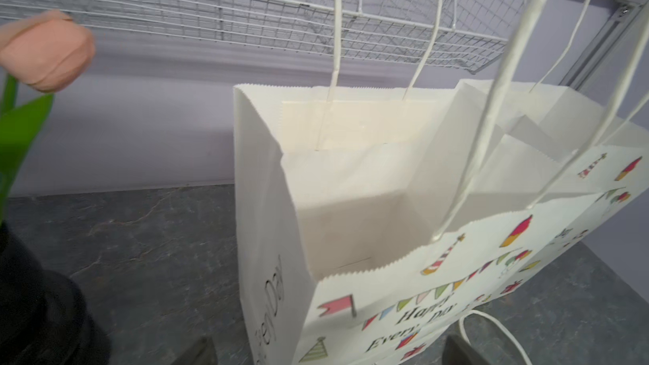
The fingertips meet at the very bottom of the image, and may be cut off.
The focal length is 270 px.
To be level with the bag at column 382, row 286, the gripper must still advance 1.1 inches.
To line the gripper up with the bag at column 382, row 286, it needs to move 1.0 inches to the right.
